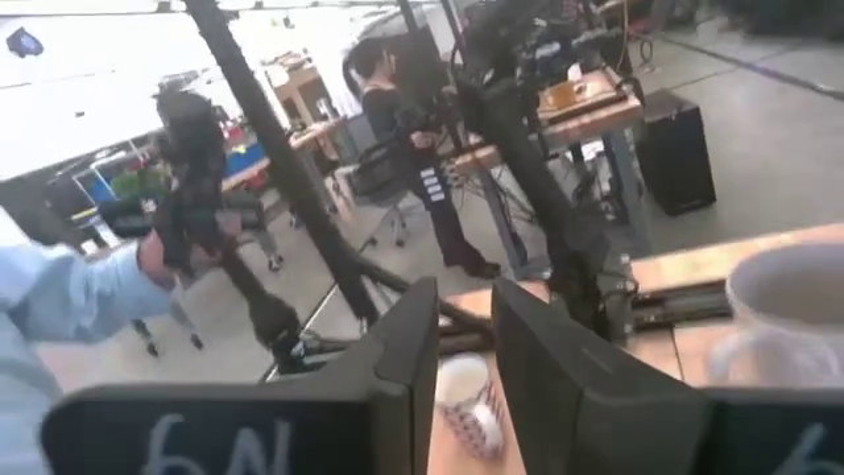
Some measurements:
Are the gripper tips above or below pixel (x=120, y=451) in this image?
above
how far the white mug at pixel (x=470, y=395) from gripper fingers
0.441 m
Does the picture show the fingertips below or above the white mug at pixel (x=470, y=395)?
above
